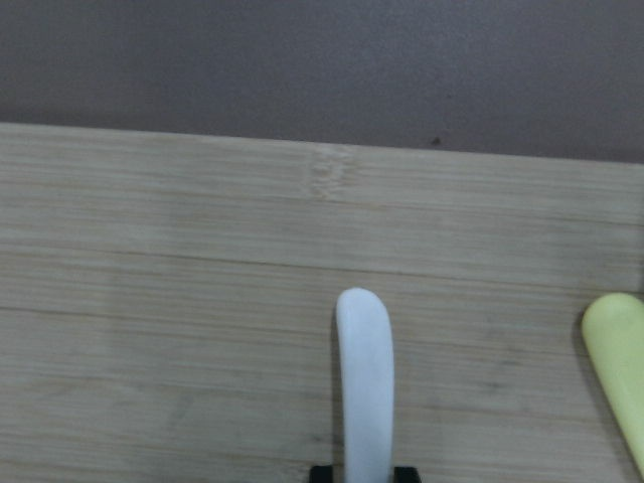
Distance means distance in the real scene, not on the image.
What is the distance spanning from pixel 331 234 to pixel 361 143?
3.7cm

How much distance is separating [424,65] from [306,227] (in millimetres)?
73

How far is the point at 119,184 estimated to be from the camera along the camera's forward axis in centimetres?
16.0

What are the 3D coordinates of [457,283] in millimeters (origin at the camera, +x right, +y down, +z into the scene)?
(45, 15, 157)

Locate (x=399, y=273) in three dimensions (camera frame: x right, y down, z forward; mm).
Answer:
(26, 11, 158)

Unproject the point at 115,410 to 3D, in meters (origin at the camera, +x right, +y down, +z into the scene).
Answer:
(-0.073, 0.060, 0.163)

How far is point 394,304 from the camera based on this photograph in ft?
0.519

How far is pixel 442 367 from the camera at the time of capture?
0.520ft

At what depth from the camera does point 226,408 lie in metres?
0.162

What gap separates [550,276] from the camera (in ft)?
0.512

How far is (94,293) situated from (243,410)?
0.216 feet

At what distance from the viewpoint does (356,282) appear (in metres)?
0.158

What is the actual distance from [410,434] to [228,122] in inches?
5.04

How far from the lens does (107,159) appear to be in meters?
0.160

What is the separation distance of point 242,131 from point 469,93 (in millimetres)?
84

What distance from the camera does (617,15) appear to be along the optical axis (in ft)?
0.539

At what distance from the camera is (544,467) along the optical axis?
0.159m

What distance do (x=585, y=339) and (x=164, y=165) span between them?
0.152 meters
